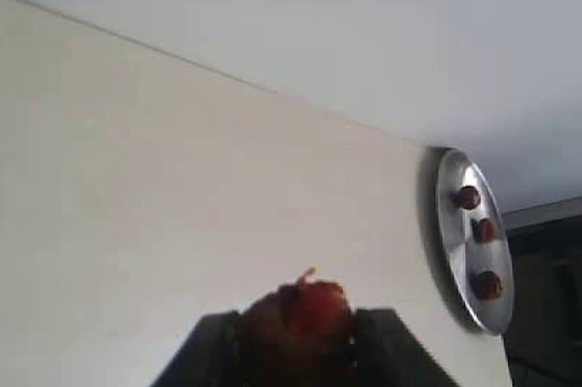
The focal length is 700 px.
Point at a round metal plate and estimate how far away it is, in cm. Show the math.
Pixel: (470, 256)
Opposite edges: (454, 150), (493, 334)
Size in the image = sqrt((493 - 454)**2 + (334 - 150)**2) = 188 px
Physical size ~ 20.0 cm
Depth = focal length * physical size / size in the image = 700 * 20.0 / 188 = 74.5 cm
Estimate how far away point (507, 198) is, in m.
1.146
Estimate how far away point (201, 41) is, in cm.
41.4
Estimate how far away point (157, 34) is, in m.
0.396
